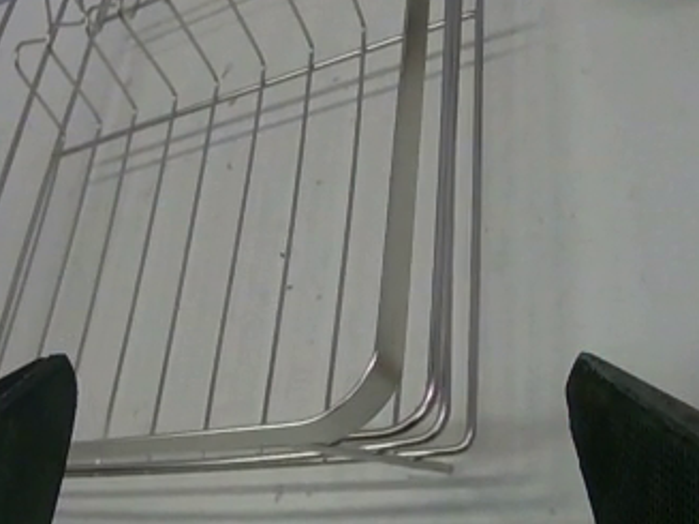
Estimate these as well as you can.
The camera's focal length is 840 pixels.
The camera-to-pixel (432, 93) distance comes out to 39.6 centimeters.
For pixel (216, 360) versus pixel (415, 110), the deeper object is pixel (216, 360).
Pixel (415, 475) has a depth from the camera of 31.1 centimeters.
